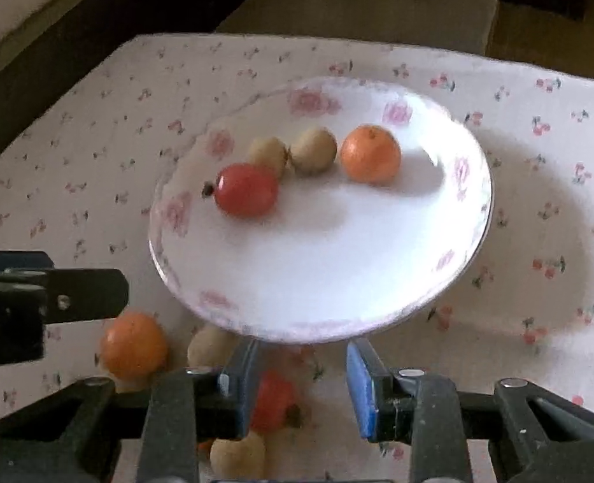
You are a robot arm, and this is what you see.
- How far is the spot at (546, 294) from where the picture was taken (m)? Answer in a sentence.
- The estimated depth of the spot at (546, 294) from the camera is 0.219 metres.
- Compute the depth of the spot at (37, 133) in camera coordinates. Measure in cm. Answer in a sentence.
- From where the picture was taken, the spot at (37, 133) is about 38.3 centimetres away.
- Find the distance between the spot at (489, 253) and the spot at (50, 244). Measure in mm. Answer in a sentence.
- Going straight from the spot at (489, 253) to the spot at (50, 244) covers 282 millimetres.
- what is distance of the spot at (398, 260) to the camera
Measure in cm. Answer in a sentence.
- The distance between the lens and the spot at (398, 260) is 24.0 centimetres.
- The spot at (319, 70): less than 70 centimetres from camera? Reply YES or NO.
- YES
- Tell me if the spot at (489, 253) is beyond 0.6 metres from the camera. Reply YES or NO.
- NO
